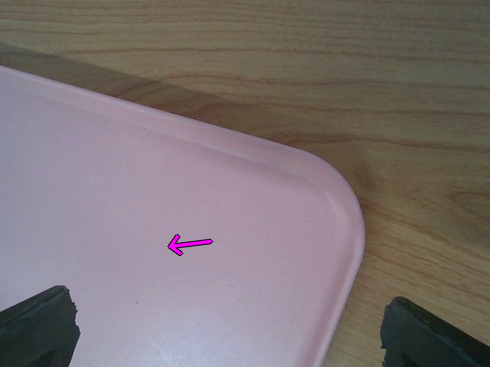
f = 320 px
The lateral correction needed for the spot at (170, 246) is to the left.
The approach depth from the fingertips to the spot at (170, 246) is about 2.4 inches.
